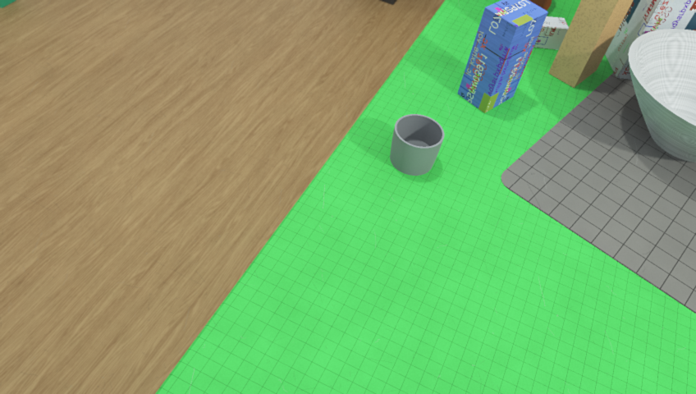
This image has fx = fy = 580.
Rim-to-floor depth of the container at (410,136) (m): 0.022
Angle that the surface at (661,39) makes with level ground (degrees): 60
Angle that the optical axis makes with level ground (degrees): 48
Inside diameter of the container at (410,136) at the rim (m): 0.034
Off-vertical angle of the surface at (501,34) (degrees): 0
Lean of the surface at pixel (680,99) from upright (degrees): 40
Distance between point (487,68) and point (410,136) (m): 0.088
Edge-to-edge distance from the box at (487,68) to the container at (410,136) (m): 0.074
